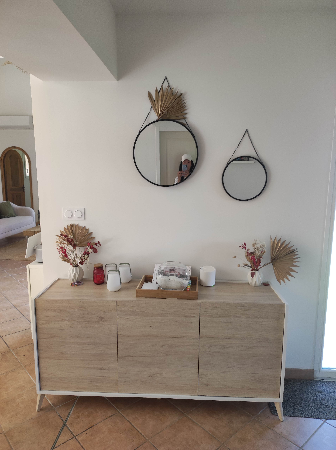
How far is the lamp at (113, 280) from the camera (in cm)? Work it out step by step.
Edge pixels: (113, 270), (113, 291)
Actual span: about 14.2 cm
Span in the image = 291 - 270 = 21 px
Focal length: about 320 px
Depth = focal length * actual span / span in the image = 320 * 14.2 / 21 = 216.4 cm
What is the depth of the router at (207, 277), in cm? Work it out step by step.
Edge pixels: (207, 265), (207, 286)
Actual span: about 14.5 cm
Span in the image = 286 - 265 = 21 px
Depth = focal length * actual span / span in the image = 320 * 14.5 / 21 = 221.0 cm
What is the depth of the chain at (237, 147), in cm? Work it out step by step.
Edge pixels: (226, 162), (263, 162)
Actual span: about 25.0 cm
Span in the image = 263 - 226 = 37 px
Depth = focal length * actual span / span in the image = 320 * 25.0 / 37 = 216.2 cm
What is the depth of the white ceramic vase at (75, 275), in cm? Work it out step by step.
Edge pixels: (75, 266), (75, 282)
Actual span: about 11.5 cm
Span in the image = 282 - 266 = 16 px
Depth = focal length * actual span / span in the image = 320 * 11.5 / 16 = 230.0 cm
